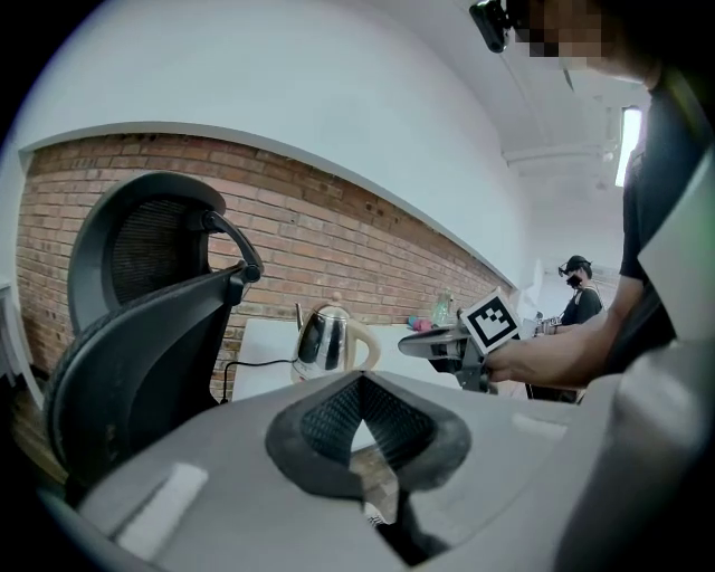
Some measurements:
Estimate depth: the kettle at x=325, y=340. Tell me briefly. Depth: 0.361m.
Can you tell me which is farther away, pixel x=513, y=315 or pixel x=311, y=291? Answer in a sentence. It's pixel x=311, y=291.
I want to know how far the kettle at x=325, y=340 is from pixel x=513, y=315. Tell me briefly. Estimated: 0.345m.
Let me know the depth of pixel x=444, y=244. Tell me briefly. 1.199m.
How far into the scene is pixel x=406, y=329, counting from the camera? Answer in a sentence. Pixel x=406, y=329 sits about 1.023m away.
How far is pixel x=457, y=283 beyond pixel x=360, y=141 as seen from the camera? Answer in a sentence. The gap is 0.811m.
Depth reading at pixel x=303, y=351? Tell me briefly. Depth: 0.363m.
